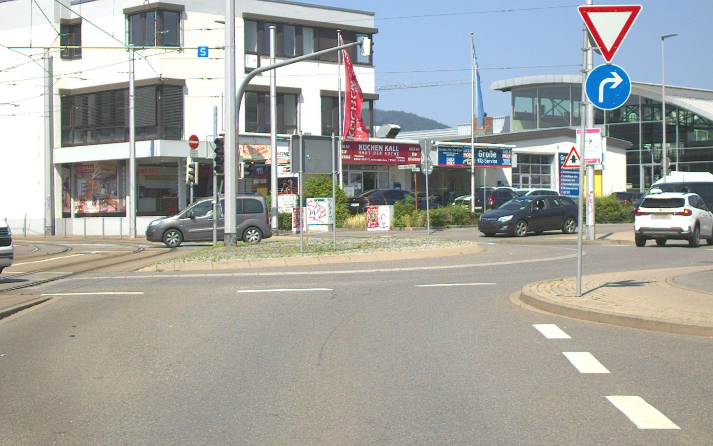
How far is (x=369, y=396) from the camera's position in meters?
11.0

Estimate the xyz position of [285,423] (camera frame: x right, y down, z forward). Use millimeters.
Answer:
(-481, 1341, 9700)

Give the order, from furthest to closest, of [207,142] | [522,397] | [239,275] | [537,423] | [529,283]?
1. [207,142]
2. [239,275]
3. [529,283]
4. [522,397]
5. [537,423]

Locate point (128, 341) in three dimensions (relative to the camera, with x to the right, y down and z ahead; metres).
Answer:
(-2.41, 1.24, 15.26)

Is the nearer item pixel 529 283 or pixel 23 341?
pixel 23 341

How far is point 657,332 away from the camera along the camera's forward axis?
52.6ft

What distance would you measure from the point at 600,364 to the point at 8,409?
5.34m

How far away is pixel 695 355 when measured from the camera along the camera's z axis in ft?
44.9

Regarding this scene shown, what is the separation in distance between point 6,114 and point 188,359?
63645mm

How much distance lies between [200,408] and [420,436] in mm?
2100

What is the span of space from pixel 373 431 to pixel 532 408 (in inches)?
66.3

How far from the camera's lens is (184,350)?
47.7 feet

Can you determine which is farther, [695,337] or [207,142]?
[207,142]

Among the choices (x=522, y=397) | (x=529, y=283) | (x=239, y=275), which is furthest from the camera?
(x=239, y=275)

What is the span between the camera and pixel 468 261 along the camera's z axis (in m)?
30.6

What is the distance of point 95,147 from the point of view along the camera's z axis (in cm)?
6955

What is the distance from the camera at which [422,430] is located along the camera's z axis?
949cm

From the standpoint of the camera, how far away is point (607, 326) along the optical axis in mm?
16720

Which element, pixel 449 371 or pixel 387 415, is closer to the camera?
pixel 387 415

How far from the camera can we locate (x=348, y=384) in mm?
11706

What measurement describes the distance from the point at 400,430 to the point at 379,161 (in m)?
63.1

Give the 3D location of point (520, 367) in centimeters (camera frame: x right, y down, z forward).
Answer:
(147, 128, 1291)

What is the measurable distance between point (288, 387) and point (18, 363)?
122 inches
